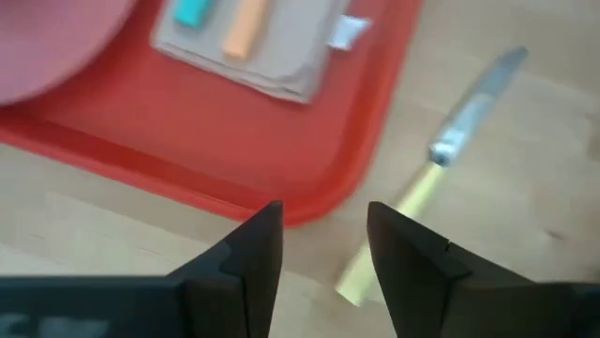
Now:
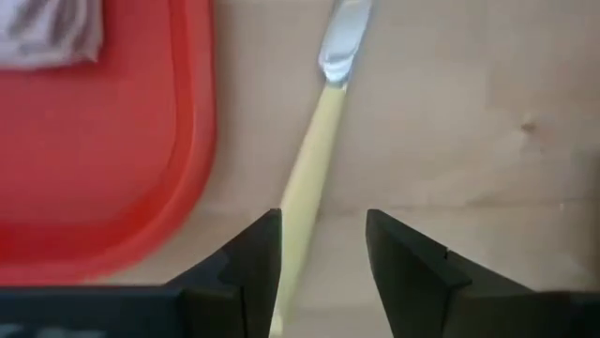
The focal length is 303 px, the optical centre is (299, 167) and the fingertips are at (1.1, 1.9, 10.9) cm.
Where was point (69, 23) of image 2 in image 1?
[315, 86]
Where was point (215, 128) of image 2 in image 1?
[364, 166]
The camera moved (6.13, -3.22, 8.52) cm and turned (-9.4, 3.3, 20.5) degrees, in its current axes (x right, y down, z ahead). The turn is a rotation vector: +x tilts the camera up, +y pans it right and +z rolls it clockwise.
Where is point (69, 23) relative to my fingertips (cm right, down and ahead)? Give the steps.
In image 1: (315, 86)
Lens distortion: small
Corrected for the turn = (315, 86) rotated by (9.4, -3.3, -20.5) degrees = (258, 33)
Shift in x = 258 - 69 = 189 px
Pixels from centre = 258 - 299 = -41 px
Depth = (focal length * move right - pixels from centre * move ahead) / shift = (303 * 6.13 - (-41) * 8.52) / 189 = (1857.39 - (-349.32)) / 189 = 2206.71 / 189 = 11.7 cm
Right of the camera: about -9.0 cm
Down from the camera: about -5.7 cm
Offset = (right, down, depth) - fingertips = (-9.0, -5.7, 11.7) - (1.1, 1.9, 10.9) = (-10.1, -7.6, 0.8) cm
Would the fingertips close on that exact spot? no
